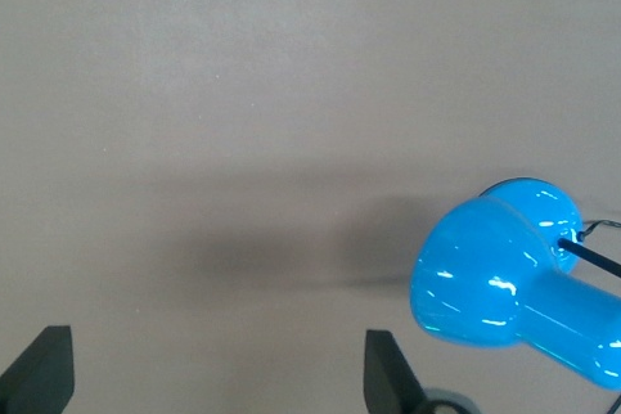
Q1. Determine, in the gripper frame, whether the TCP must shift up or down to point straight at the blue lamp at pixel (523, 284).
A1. It's down.

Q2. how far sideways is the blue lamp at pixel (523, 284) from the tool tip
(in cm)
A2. 19.0 centimetres right, roughly.

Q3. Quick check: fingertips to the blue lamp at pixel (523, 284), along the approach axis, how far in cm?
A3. The blue lamp at pixel (523, 284): 15.8 centimetres.

